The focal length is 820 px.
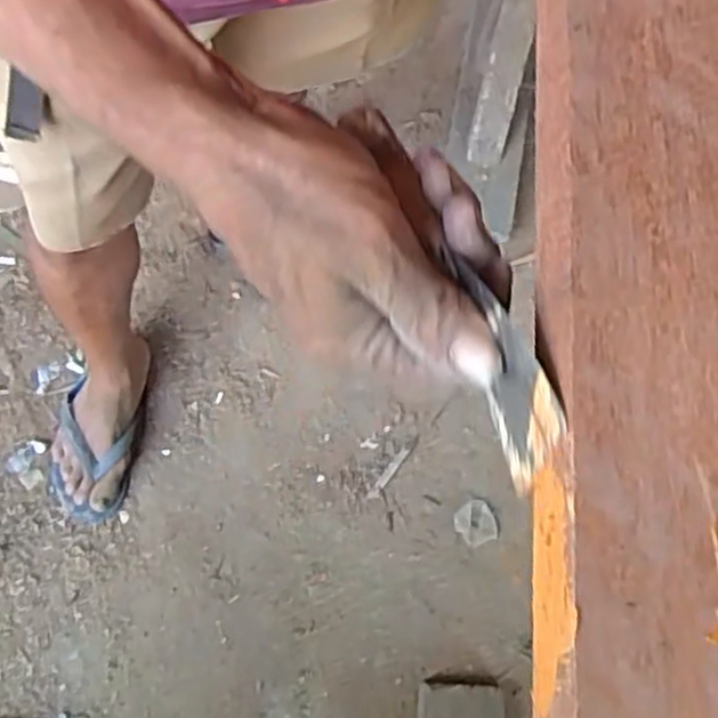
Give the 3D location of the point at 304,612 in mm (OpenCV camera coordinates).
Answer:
(-74, 339, 1078)

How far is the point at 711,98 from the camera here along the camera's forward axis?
28.2cm

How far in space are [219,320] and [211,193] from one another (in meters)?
0.909

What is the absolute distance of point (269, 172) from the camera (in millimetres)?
271

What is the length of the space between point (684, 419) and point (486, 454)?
939mm

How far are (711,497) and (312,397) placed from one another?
0.929 m

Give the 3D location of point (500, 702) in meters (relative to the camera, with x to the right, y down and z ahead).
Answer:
(0.185, 0.451, 1.064)

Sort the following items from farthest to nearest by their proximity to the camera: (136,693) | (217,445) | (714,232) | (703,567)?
1. (217,445)
2. (136,693)
3. (714,232)
4. (703,567)

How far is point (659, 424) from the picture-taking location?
0.798 ft

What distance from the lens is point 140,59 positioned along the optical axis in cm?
29.1

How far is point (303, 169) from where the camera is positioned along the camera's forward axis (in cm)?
27.1

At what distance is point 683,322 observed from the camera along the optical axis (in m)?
0.255

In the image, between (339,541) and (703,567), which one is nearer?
(703,567)

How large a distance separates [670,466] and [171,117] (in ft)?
0.643

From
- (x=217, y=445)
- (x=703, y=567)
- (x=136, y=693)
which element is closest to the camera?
(x=703, y=567)

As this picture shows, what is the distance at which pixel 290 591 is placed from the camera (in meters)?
1.086

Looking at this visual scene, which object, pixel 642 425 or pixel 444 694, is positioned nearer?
pixel 642 425

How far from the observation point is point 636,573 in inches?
9.00

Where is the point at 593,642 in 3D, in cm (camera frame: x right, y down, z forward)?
(6.3, 7.7, 22.1)

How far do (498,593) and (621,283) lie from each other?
36.87 inches

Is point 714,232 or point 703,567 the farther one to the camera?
point 714,232

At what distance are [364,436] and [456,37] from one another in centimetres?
68.6

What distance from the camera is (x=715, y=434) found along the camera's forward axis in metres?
0.245
